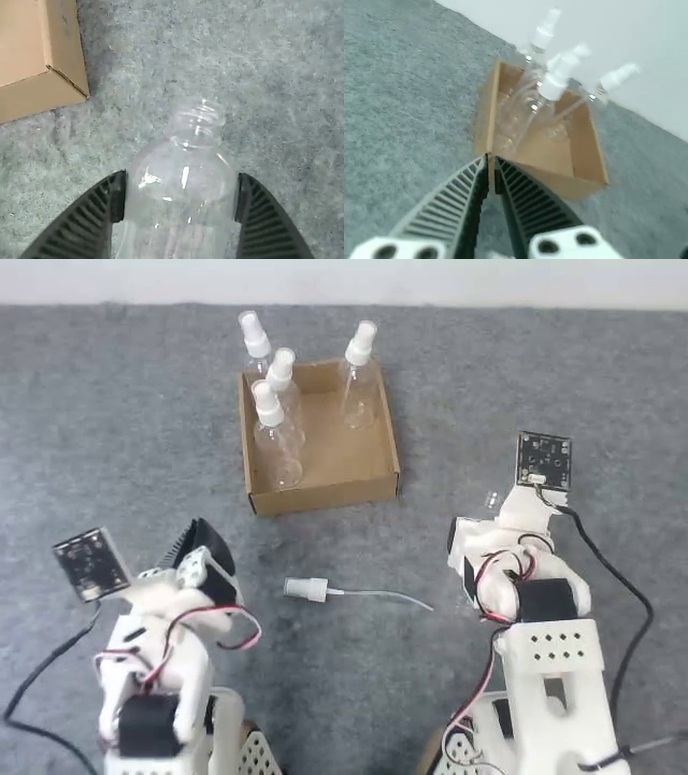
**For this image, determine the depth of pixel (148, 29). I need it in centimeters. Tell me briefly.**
I'd say 25.5 cm.

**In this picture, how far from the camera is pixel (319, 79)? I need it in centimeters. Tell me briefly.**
About 23.0 cm.

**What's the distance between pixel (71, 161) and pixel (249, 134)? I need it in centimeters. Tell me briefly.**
Somewhere around 13.1 cm.

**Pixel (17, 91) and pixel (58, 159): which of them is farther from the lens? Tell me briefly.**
I'd go with pixel (58, 159).

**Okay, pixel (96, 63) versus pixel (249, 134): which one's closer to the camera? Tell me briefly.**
Pixel (249, 134) is closest.

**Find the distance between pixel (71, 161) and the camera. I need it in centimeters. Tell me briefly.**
23.9 cm or so.

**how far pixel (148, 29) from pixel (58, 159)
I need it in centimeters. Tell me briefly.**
The distance is about 12.1 cm.

